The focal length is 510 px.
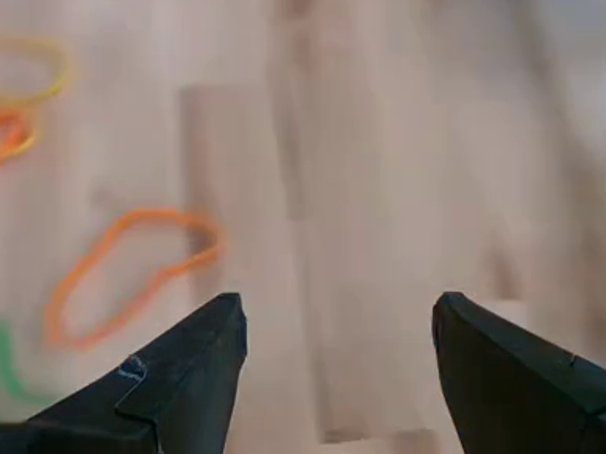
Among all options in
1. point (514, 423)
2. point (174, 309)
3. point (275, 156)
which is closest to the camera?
point (514, 423)

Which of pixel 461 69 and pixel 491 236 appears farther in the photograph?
pixel 461 69

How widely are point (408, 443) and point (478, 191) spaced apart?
0.107 metres

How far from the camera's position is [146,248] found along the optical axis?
0.203 meters

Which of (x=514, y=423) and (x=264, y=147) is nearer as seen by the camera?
(x=514, y=423)

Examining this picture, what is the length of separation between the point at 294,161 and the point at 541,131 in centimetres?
11.2

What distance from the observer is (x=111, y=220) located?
206 mm

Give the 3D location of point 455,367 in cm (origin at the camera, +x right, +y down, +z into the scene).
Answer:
(2.8, 2.6, 9.4)

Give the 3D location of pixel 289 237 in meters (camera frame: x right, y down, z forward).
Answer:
(-0.005, 0.004, 0.208)

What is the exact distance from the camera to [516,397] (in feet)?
0.245

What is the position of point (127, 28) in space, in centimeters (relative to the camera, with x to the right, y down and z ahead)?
(-8.0, -9.0, 23.0)

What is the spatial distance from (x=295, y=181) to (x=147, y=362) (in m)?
0.149

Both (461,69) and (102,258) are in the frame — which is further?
(461,69)

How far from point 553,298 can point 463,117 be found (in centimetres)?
8.7

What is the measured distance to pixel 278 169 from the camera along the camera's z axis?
0.709 ft

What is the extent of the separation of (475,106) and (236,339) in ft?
0.586

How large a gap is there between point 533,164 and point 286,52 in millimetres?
121

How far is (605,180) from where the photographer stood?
0.734 ft

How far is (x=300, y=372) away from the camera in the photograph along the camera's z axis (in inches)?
7.64

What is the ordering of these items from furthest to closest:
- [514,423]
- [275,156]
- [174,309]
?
[275,156]
[174,309]
[514,423]

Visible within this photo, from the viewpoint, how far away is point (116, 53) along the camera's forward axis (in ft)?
0.743

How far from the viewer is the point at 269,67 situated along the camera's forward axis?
0.752 feet

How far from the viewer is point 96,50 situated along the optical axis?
8.92 inches
